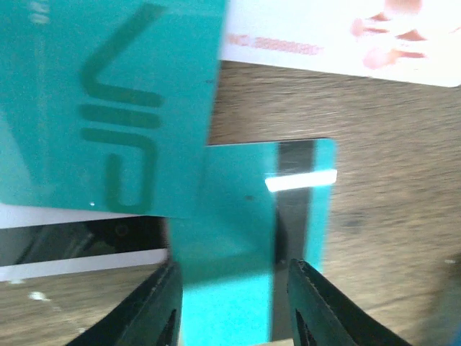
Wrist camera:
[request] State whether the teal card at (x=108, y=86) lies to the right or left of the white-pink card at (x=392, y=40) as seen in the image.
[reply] Left.
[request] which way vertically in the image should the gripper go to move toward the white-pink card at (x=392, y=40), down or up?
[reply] Up.
